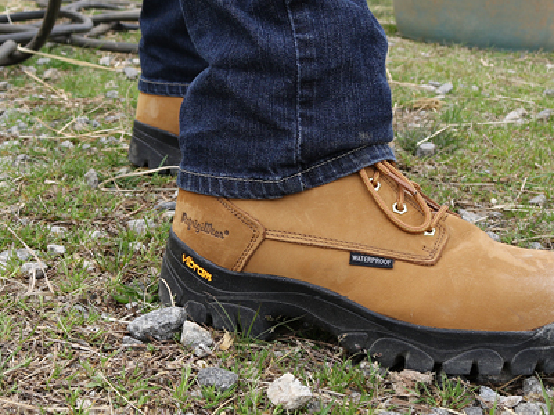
From where the picture was taken, the boot sole seen at x=363, y=324 is about 56.2 centimeters away.
